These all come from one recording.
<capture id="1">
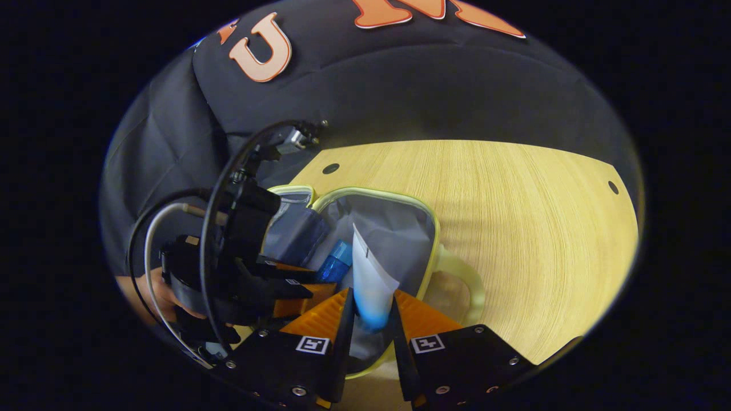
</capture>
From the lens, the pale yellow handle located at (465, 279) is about 21 cm away.
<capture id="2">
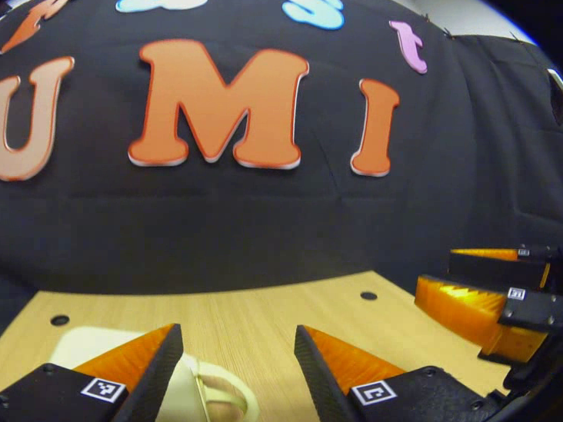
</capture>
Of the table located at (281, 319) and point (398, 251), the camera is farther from point (398, 251).
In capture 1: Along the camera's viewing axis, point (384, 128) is 46 cm out.
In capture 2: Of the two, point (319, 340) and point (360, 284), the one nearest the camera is point (319, 340).
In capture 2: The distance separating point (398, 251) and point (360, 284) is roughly 20 cm.
